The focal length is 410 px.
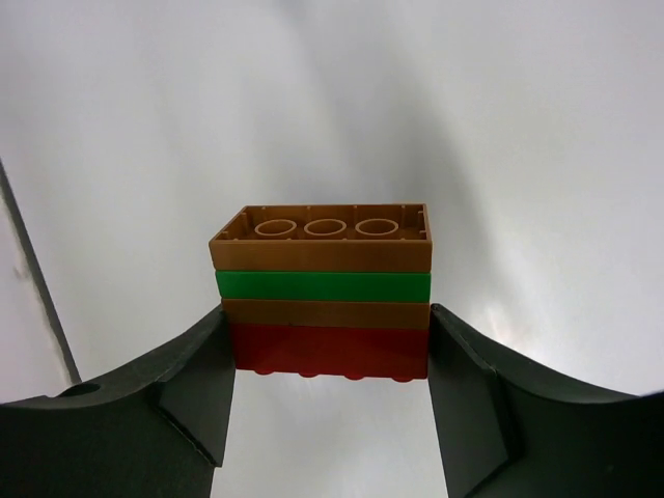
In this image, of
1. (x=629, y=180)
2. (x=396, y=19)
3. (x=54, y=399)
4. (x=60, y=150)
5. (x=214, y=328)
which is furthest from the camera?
(x=60, y=150)

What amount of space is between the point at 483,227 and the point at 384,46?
0.437 ft

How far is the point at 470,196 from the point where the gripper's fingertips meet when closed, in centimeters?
14.7

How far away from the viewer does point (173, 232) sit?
0.991 feet

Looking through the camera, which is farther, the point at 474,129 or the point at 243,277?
the point at 474,129

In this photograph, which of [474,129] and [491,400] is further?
[474,129]

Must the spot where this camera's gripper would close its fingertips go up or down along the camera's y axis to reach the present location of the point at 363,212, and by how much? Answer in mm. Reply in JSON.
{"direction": "up", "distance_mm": 35}

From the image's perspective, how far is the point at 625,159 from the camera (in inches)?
9.21

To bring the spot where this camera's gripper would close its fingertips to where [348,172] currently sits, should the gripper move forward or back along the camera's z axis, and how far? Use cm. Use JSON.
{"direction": "forward", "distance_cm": 12.2}

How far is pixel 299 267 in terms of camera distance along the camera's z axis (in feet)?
0.378

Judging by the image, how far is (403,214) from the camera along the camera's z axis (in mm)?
130

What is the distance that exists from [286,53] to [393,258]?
22.3cm

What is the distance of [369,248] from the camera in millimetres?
110

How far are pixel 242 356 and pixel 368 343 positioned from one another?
0.138ft

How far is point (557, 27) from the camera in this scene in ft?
0.784

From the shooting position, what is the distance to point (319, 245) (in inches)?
4.39

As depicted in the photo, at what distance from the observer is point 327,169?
0.899 ft

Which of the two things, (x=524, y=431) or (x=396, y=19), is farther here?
(x=396, y=19)

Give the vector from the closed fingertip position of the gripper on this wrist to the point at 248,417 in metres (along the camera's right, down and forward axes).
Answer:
(-0.063, 0.097, 0.145)

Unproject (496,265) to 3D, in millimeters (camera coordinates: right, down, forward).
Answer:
(97, 7, 252)

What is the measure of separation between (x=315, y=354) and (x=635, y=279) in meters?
0.210

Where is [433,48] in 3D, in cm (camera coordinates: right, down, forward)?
(5.9, -13.0, 25.6)

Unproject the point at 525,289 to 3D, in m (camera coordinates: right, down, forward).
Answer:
(0.114, 0.022, 0.249)

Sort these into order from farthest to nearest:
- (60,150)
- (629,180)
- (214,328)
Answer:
(60,150) > (629,180) > (214,328)

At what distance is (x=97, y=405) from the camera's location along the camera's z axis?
0.062m

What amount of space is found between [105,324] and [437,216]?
26.6 centimetres

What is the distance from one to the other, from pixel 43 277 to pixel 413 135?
31.5 cm
